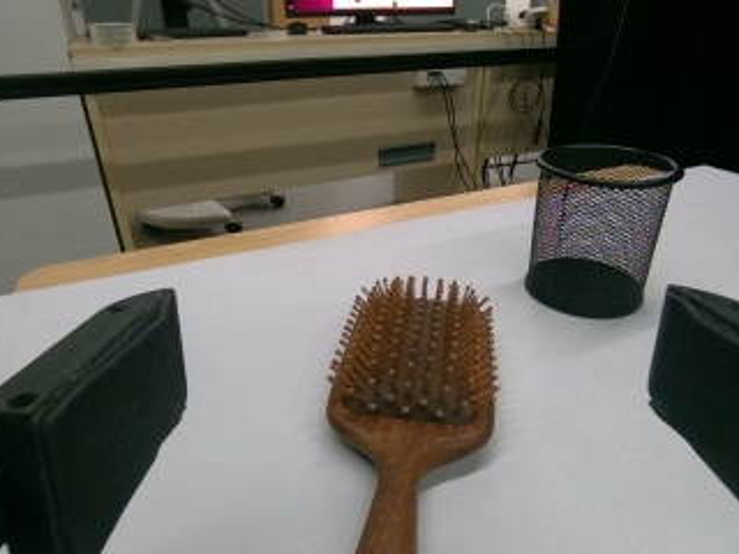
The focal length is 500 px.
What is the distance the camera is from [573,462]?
23.4 centimetres

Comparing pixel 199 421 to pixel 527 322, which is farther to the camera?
pixel 527 322

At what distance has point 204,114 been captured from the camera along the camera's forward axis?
1.327 metres

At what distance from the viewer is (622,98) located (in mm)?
1375

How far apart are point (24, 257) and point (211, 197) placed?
0.495 metres

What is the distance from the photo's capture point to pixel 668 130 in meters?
1.250

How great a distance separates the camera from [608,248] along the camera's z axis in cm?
32.1

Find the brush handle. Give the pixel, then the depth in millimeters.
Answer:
[393,508], 196 millimeters

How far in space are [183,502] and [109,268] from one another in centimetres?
30.7

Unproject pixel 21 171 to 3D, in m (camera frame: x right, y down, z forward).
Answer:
(-0.830, -0.251, 1.178)

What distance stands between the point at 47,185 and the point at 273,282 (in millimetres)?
1117

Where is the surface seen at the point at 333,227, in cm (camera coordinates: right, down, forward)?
(-3.9, -5.3, 53.9)

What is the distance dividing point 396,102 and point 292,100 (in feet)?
1.074

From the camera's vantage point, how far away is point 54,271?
0.453m

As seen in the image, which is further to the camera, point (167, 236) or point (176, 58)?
point (167, 236)

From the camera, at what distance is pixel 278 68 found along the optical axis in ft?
3.507

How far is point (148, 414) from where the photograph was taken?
0.078m

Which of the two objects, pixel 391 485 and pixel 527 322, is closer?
pixel 391 485
